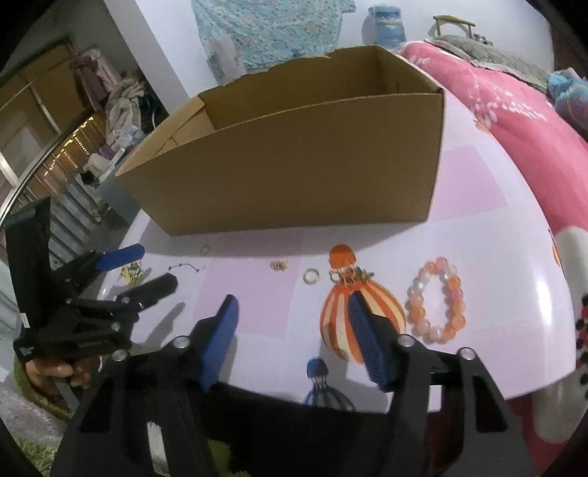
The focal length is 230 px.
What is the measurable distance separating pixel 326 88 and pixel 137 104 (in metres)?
1.978

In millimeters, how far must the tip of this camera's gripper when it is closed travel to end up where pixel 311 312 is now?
39

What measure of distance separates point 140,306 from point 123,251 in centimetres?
10.7

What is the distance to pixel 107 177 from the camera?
1.042 meters

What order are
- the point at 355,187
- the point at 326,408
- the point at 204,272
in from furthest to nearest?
the point at 204,272, the point at 355,187, the point at 326,408

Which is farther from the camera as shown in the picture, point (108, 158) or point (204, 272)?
point (108, 158)

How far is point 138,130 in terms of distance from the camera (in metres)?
1.229

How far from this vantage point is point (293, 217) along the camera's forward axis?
0.645 ft

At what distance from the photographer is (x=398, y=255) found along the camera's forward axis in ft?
0.534

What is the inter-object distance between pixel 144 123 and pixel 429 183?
2165mm

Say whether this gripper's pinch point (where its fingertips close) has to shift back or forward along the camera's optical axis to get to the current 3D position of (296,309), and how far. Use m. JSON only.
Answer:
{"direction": "forward", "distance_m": 0.037}

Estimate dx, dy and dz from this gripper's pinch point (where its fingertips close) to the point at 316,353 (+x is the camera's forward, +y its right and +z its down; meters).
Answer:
(0.014, 0.017, 0.041)

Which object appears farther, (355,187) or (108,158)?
(108,158)

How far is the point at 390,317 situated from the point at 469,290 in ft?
0.205

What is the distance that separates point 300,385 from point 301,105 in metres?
0.348

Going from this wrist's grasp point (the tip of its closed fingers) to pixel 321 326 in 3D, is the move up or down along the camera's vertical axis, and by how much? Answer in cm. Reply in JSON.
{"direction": "down", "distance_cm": 2.4}

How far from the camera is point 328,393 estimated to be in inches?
4.88

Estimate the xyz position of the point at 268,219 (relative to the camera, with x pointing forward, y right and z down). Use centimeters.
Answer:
(20.7, -2.1, -2.0)

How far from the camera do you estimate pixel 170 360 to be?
0.205 feet

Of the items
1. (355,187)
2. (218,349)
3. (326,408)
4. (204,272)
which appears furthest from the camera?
(204,272)

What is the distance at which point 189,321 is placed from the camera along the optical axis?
190mm

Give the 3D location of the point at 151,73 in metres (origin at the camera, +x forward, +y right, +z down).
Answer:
(1.120, -1.089, -1.310)

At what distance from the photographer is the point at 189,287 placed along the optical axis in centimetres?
21.4

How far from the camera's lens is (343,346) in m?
0.139

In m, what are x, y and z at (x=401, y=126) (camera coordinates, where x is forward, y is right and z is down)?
(0.104, 0.062, -0.065)

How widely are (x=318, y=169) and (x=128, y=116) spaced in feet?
6.732
